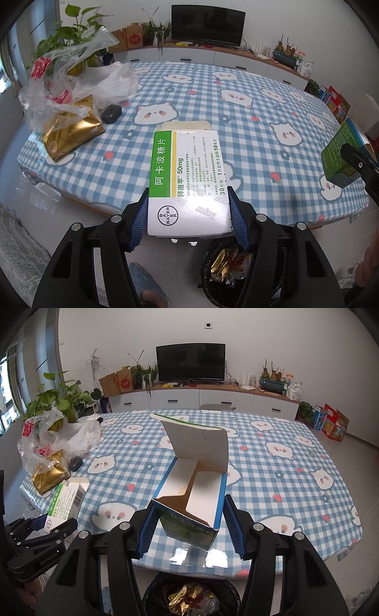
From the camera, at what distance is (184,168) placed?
0.375ft

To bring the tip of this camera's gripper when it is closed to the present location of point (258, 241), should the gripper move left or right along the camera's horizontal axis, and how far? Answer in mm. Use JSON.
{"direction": "right", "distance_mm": 36}

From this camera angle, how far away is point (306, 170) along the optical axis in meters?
0.254

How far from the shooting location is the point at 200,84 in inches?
16.63

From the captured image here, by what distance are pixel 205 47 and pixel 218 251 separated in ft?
5.123

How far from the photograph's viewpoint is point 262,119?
1.116ft

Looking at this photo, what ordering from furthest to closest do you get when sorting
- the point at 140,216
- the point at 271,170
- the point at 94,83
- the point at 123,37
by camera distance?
the point at 123,37
the point at 94,83
the point at 271,170
the point at 140,216

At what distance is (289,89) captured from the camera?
491 mm

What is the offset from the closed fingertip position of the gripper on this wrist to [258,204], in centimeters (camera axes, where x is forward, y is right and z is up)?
(8.4, 11.8, -4.6)

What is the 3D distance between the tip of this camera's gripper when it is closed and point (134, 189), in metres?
0.128

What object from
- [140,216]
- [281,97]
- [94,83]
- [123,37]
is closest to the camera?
[140,216]

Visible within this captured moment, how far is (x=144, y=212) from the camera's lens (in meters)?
0.092

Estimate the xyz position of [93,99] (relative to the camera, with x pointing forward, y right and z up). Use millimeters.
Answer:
(268, -220, 129)

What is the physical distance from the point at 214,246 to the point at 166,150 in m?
0.353

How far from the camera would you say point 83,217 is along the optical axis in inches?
22.71

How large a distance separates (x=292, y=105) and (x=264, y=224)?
52.6cm

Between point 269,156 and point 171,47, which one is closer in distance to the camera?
point 269,156

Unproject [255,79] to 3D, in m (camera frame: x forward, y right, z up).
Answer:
(0.495, 0.278, 0.314)

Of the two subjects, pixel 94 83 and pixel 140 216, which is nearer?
pixel 140 216

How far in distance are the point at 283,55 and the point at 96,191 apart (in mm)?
1827

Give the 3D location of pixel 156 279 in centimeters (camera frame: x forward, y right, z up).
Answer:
(44.6, -13.5, -53.1)

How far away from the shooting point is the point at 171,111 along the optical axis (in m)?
0.334

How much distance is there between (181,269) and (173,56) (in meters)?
1.679

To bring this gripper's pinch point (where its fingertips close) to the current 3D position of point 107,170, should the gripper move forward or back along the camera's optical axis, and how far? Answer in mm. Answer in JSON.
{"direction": "forward", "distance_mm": 108}

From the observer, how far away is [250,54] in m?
1.149

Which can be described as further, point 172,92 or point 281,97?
point 281,97

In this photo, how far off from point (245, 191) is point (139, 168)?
0.609 ft
